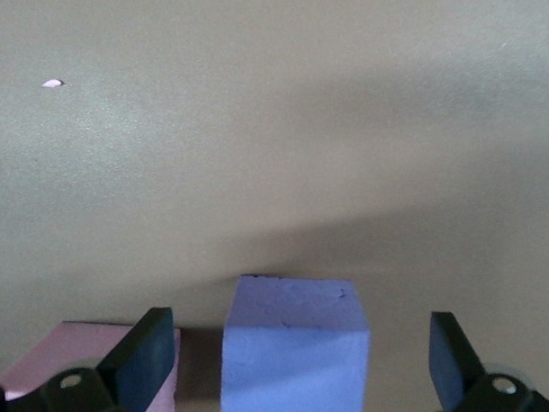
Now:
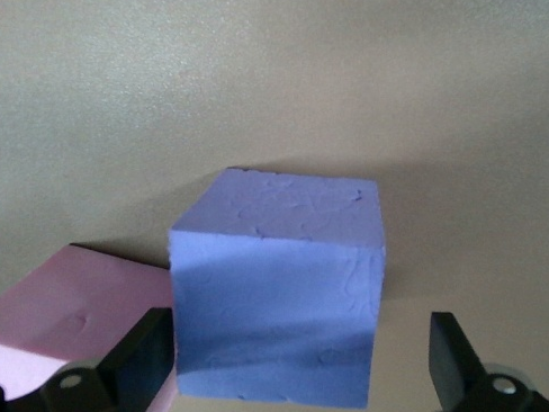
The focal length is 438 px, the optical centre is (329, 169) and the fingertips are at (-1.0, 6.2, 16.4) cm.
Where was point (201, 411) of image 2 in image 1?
out of view
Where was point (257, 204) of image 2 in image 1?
[275, 303]
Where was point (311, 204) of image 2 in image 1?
[311, 301]
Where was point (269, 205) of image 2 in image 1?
[283, 303]
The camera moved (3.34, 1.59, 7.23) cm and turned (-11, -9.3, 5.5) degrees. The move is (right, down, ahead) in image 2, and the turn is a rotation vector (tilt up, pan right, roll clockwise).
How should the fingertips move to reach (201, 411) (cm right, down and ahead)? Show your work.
In image 1: out of view, so can't triangulate
Depth: about 21.9 cm
Right of the camera: about -6.5 cm
Down from the camera: about 12.3 cm
Offset = (right, down, depth) - fingertips = (-6.5, 12.3, 21.9) - (-1.0, 6.2, 16.4) = (-5.5, 6.1, 5.5) cm
Between the fingers? no
